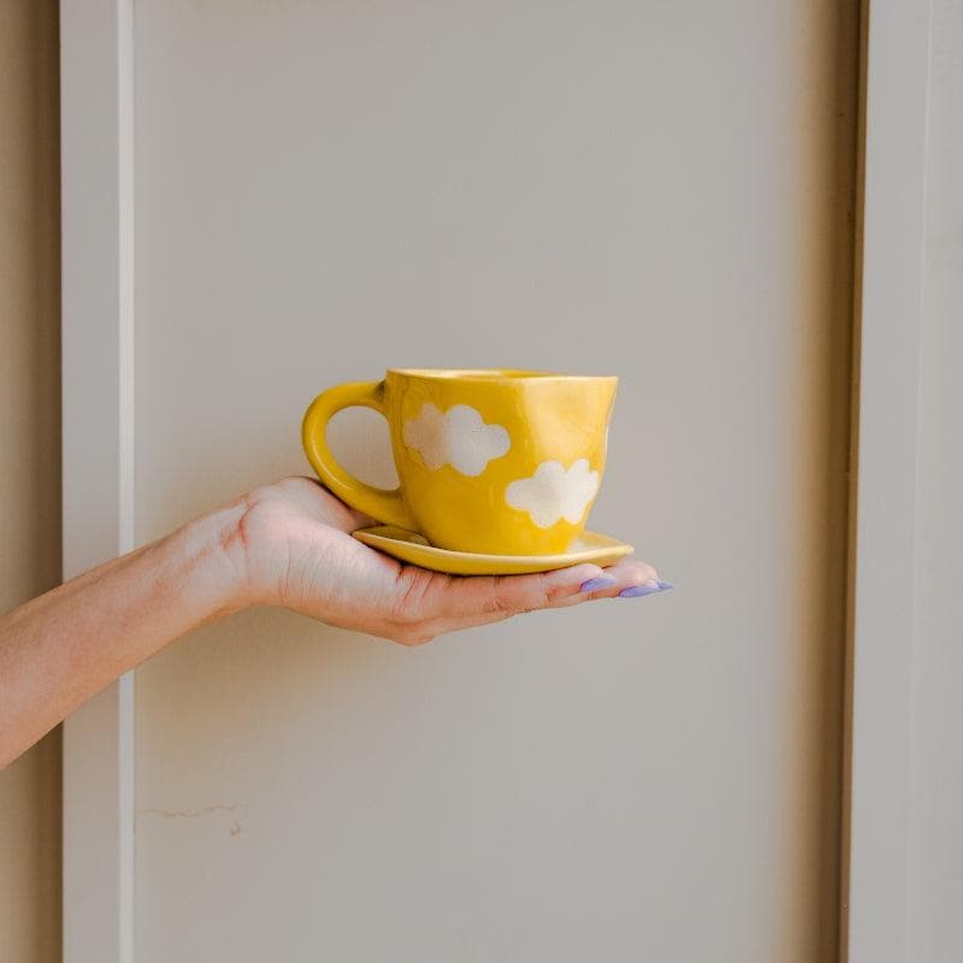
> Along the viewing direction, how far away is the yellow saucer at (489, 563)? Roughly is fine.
About 58 cm
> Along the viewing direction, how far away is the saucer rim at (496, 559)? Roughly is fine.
About 58 cm
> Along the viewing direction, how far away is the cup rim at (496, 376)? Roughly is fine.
About 63 cm
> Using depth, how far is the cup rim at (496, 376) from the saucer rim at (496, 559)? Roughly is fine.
About 9 cm
